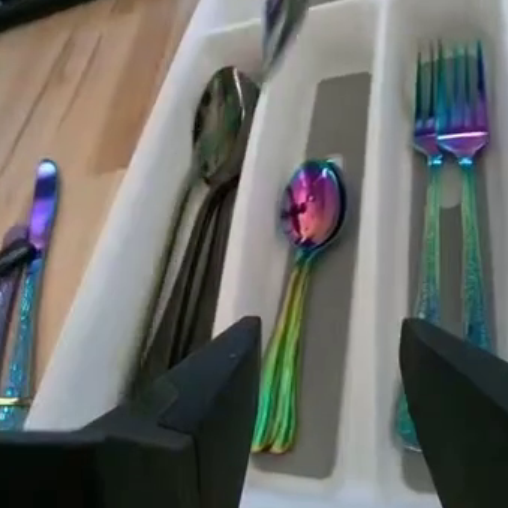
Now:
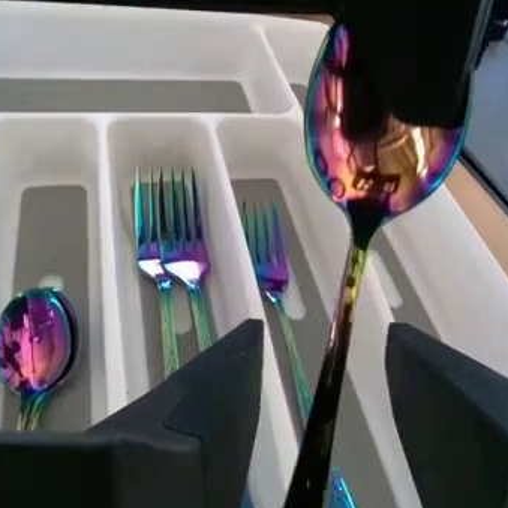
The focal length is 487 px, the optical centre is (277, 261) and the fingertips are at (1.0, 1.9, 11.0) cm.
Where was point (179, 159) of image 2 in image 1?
[465, 28]
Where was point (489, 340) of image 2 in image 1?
out of view
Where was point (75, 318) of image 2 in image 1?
[346, 188]
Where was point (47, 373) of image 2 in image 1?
[317, 235]
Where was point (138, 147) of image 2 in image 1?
[421, 22]
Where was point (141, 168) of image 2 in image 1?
[421, 46]
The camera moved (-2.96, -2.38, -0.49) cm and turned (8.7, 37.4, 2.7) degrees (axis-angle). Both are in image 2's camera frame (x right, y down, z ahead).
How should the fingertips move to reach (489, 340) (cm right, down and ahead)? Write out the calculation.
Same point in image 1: out of view, so can't triangulate
Estimated depth: about 24.0 cm
Right of the camera = (x - centre x) * depth / focal length = (489 - 277) * 24.0 / 487 = 10.4 cm
Down from the camera = (y - centre y) * depth / focal length = (340 - 261) * 24.0 / 487 = 3.9 cm
Offset = (right, down, depth) - fingertips = (10.4, 3.9, 24.0) - (1.0, 1.9, 11.0) = (9.4, 2.0, 13.0) cm
Between the fingers? no
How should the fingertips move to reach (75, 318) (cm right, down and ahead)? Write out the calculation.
Same point in image 1: (346, 188)
Lens distortion: small
Without the rotation = (346, 188) rotated by (-8.7, -37.4, -2.7) degrees = (2, 265)
Parallax in x = 2 - 75 = -73 px
Pixels from centre = 2 - 277 = -275 px
Depth = (focal length * move right - pixels from centre * move ahead) / parallax = (487 * (-2.96) - (-275) * (-0.49)) / (-73) = (-1441.52 - 134.75) / (-73) = -1576.27 / (-73) = 21.6 cm
Right of the camera = (x - centre x) * depth / focal length = (75 - 277) * 21.6 / 487 = -9.0 cm
Down from the camera = (y - centre y) * depth / focal length = (318 - 261) * 21.6 / 487 = 2.5 cm
Offset = (right, down, depth) - fingertips = (-9.0, 2.5, 21.6) - (1.0, 1.9, 11.0) = (-10.0, 0.6, 10.6) cm
Between the fingers? no
